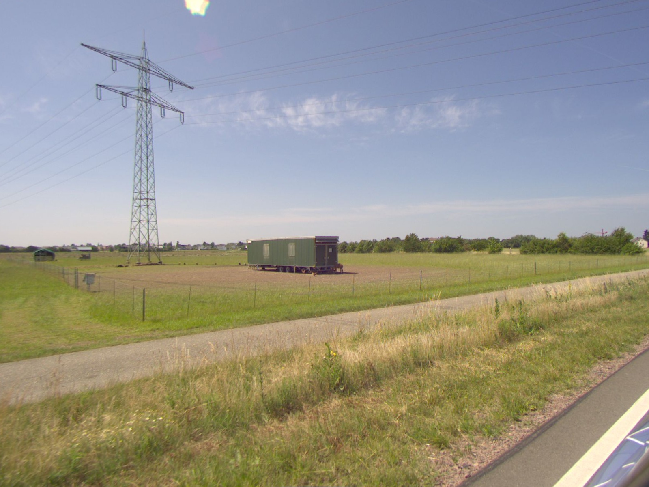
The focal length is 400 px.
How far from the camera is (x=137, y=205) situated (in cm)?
5960

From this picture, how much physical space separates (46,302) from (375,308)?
45.6 feet

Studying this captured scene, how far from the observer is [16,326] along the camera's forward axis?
12.3 m

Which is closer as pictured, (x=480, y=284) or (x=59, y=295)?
(x=59, y=295)

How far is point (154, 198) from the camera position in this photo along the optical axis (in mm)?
59789

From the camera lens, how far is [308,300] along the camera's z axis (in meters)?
16.9

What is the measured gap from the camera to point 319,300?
668 inches

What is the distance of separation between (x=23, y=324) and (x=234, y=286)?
40.4ft

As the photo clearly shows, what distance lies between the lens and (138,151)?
192 feet

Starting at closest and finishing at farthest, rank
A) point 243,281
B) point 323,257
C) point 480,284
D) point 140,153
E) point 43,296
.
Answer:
point 43,296, point 480,284, point 243,281, point 323,257, point 140,153

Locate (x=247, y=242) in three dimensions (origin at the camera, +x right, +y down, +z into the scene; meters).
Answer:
(-8.85, -0.06, 45.96)

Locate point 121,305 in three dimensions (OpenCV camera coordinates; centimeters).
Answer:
(-742, 218, 1455)

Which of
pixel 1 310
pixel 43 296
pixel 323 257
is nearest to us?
pixel 1 310

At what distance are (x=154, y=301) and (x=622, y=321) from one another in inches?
613

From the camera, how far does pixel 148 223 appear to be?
61.0m

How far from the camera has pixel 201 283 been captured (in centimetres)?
2638

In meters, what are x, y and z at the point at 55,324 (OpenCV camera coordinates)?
(-8.44, 2.46, 12.47)

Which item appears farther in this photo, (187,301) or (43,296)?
(43,296)

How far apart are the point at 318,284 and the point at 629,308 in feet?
58.9

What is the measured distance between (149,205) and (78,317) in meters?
49.3

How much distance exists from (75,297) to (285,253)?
2324 cm

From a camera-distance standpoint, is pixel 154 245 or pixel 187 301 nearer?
pixel 187 301

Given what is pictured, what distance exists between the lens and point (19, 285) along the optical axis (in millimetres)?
23198
